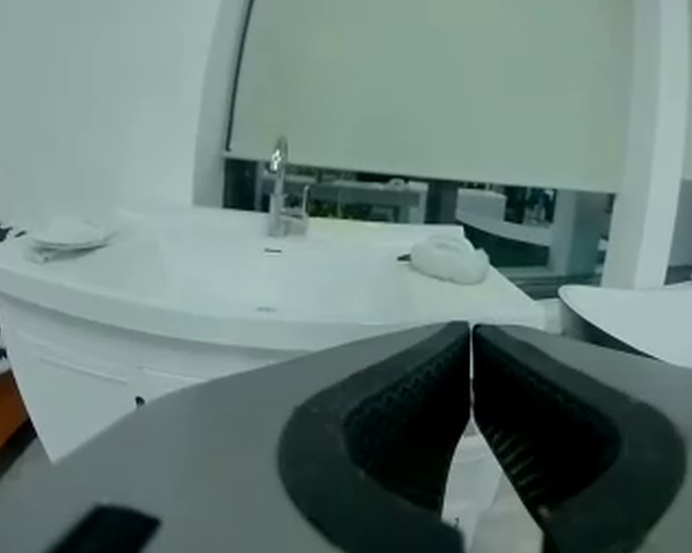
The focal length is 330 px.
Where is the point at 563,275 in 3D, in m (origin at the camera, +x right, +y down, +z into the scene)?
(1.092, 0.057, 1.497)

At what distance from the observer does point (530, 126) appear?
957 millimetres

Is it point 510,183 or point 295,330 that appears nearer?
point 295,330

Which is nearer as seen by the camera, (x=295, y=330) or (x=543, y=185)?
(x=295, y=330)

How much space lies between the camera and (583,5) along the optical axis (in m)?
0.74

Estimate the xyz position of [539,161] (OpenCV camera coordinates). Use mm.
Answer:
(689, -394, 1006)

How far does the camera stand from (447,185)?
1.10 meters

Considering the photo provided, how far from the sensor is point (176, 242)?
84.5 centimetres

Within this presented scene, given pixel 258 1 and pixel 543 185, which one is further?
pixel 543 185

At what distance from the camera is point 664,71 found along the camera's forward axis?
0.69 m

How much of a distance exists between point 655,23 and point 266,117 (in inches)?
61.19

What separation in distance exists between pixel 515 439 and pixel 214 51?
1.07 metres

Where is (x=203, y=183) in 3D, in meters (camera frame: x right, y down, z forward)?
(-0.431, -0.249, 0.985)

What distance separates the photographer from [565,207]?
1426mm

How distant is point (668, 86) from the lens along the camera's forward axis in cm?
71.0

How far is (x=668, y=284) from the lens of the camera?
4.160ft

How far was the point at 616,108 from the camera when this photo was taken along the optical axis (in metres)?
0.89

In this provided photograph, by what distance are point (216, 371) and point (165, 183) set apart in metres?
0.61

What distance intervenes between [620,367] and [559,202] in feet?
5.88

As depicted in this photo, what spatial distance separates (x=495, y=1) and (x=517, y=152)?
572 mm

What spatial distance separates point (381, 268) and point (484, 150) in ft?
1.98
